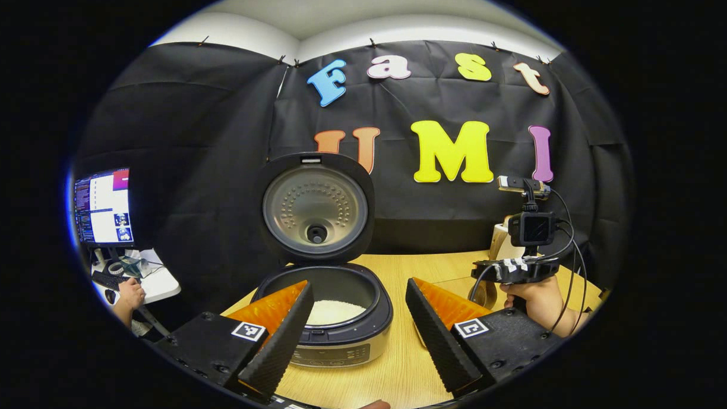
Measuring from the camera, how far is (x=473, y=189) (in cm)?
65.7

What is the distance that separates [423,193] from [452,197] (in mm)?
119

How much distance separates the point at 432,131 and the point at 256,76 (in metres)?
0.990

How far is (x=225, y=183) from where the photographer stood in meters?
0.679

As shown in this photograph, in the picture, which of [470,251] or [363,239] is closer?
[363,239]

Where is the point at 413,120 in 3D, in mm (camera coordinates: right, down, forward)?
(211, -398, 696)

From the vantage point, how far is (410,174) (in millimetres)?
732

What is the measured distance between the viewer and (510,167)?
0.582m

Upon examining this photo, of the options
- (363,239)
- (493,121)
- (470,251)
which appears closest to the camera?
(363,239)

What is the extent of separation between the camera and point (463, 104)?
61.3 centimetres

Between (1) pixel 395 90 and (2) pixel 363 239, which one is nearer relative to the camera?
(2) pixel 363 239

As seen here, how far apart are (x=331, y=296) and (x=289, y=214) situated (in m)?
0.201

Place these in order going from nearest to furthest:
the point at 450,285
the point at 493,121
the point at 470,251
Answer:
the point at 450,285, the point at 493,121, the point at 470,251

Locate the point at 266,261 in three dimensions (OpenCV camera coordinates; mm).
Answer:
(-508, 343, 855)

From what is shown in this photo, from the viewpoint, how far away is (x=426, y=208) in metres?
0.726

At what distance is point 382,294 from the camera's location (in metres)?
0.250

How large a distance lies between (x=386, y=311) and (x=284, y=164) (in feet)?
0.901

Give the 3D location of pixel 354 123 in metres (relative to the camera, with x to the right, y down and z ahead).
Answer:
(-0.038, -0.411, 0.779)

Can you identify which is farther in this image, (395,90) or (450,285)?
(395,90)

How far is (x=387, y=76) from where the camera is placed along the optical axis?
0.700m

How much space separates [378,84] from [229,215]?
979mm

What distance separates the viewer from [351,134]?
2.577ft

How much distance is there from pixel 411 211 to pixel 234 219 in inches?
31.05
